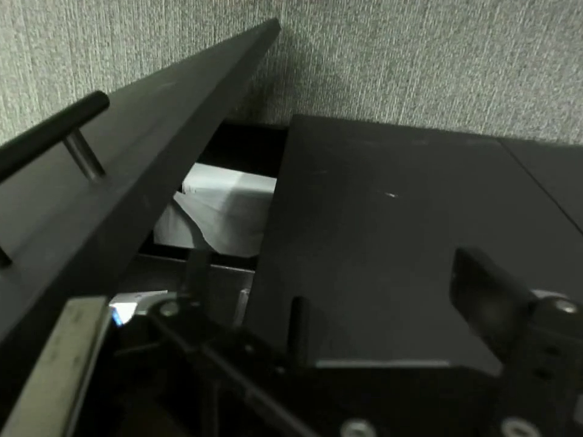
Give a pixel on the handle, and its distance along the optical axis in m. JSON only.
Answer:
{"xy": [297, 328], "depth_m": 0.286}

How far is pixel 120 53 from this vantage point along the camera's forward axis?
81.6 cm

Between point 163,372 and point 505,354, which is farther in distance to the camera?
point 505,354

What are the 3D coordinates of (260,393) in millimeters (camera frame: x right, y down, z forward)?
(-6, 31, 79)

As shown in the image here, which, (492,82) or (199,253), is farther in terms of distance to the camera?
(492,82)

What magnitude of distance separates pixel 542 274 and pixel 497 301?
28.7cm

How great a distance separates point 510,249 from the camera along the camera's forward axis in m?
0.419

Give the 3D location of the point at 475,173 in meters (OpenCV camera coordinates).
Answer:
(0.227, -0.055, 0.574)

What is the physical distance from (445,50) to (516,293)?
28.39 inches

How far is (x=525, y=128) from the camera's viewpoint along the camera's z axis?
2.655 feet

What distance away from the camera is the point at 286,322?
30.6cm

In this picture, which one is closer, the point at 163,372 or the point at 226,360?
the point at 226,360

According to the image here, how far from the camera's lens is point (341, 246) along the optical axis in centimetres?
39.7

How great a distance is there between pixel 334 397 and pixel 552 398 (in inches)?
1.47

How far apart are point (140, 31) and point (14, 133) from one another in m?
0.378

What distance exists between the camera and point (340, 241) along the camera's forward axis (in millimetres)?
405

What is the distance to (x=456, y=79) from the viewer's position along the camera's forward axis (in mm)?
782

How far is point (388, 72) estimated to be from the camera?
790mm
